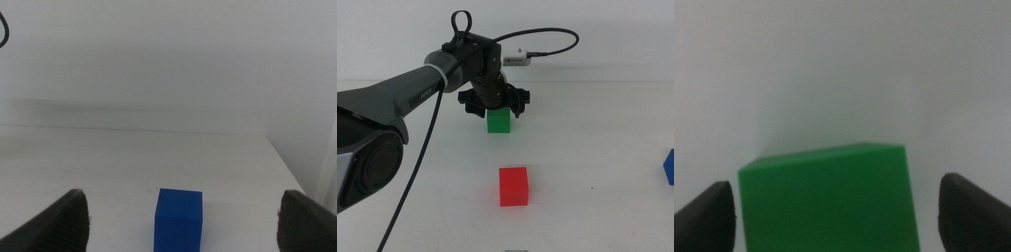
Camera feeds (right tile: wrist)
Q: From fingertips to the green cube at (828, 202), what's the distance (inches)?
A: 0.4
